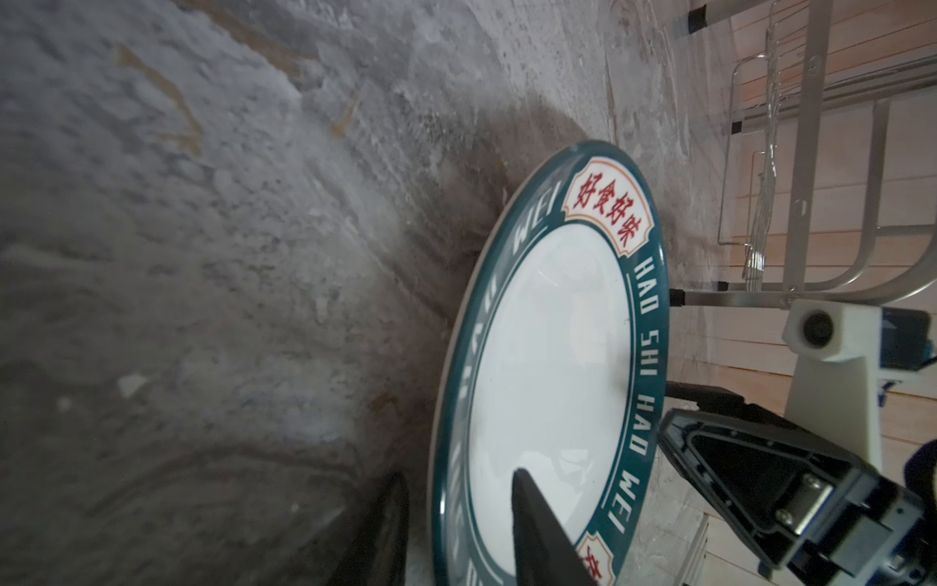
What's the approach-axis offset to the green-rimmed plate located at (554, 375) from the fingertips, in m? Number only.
0.052
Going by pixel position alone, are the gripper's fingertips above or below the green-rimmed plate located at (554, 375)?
Below.
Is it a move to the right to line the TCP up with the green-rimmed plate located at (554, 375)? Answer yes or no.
Yes.
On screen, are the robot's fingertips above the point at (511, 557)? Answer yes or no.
Yes.
